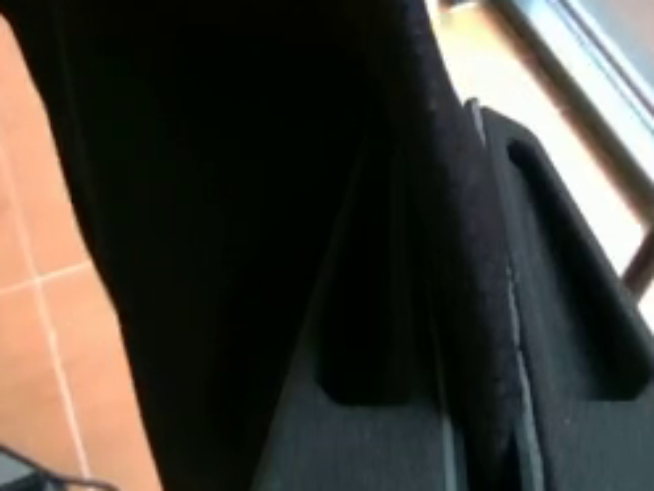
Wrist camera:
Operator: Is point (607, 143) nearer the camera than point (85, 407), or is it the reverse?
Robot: Point (85, 407).
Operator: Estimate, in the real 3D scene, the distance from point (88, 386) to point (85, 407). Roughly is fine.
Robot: Approximately 3 centimeters.
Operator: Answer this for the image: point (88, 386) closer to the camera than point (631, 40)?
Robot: Yes.
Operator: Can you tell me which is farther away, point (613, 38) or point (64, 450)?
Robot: Point (613, 38).
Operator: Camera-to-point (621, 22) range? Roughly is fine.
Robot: Approximately 145 centimeters.
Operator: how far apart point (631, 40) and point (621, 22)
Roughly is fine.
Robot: Approximately 4 centimeters.
